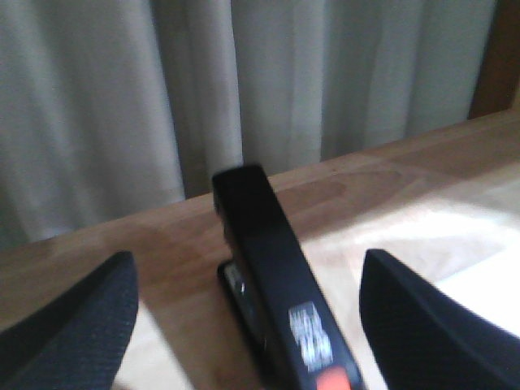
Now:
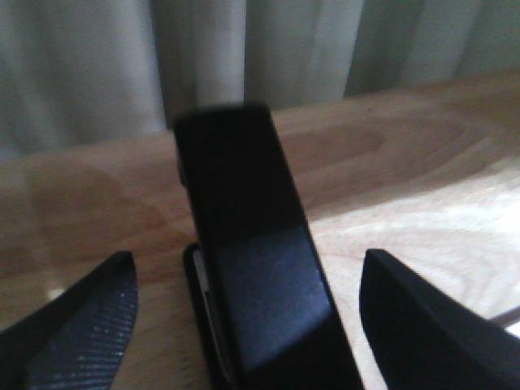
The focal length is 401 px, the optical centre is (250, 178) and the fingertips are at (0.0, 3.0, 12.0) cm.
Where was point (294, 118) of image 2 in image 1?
[281, 179]
